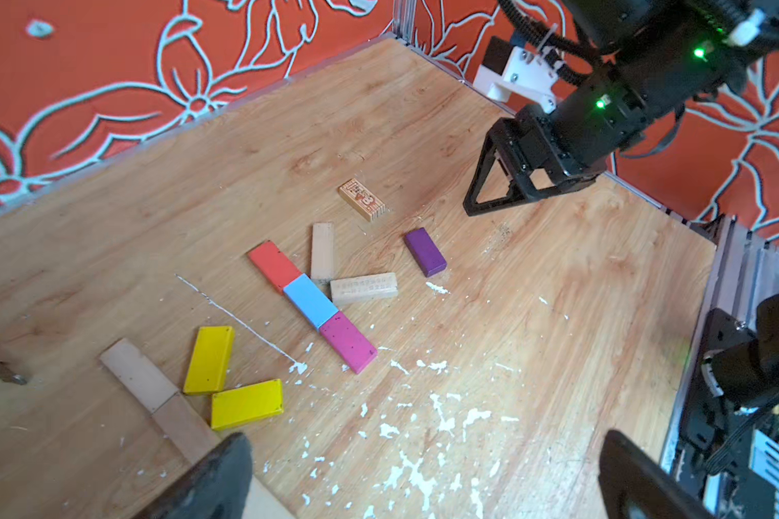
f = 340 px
Operator: What's the lateral misalignment of the pink block at pixel (x=339, y=331) relative to the jaws in cm?
Robot: left: 9.0
Operator: Check whether the yellow block at pixel (x=241, y=405) lies right of the TCP. Write 1 for yes and 0 for no.
Robot: 0
Operator: Is the arm lined up on the small dark purple block at pixel (x=421, y=245), give or take 5 cm? Write 1 for yes and 0 for no.
Robot: 0
